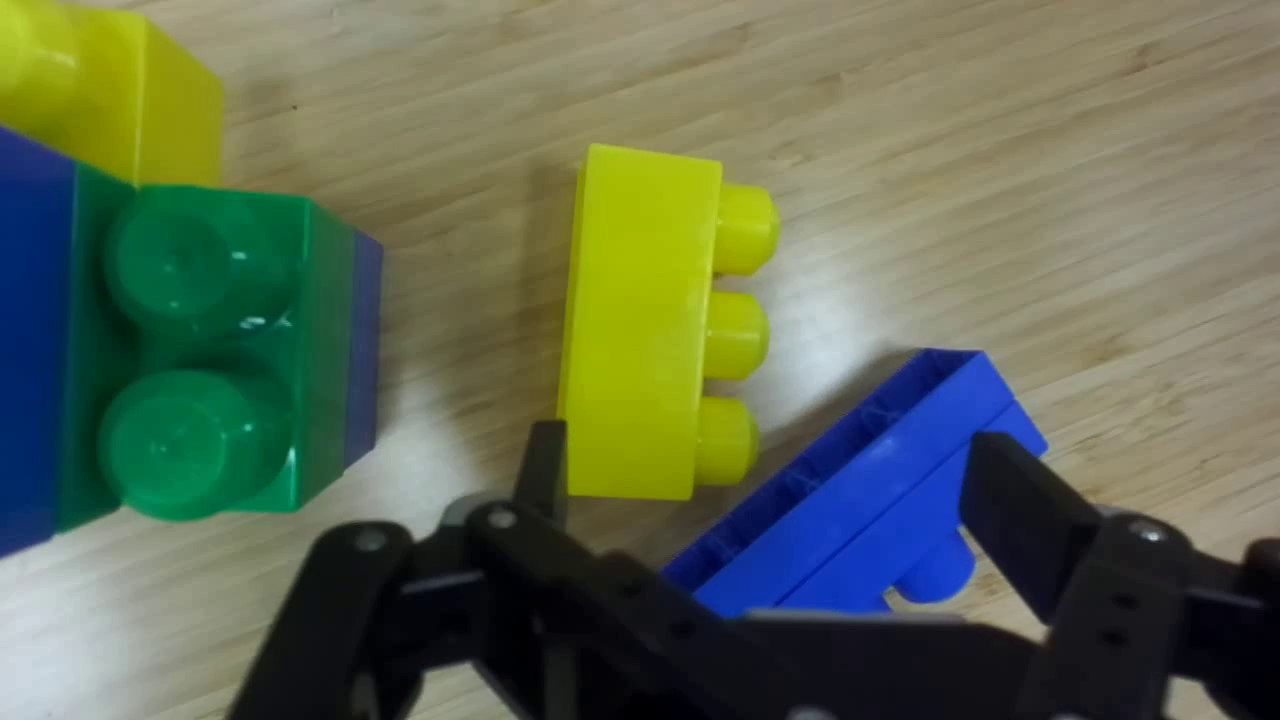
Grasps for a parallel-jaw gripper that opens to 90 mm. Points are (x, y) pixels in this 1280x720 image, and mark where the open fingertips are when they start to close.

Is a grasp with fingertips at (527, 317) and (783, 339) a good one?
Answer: Yes

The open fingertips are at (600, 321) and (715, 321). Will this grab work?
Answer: No

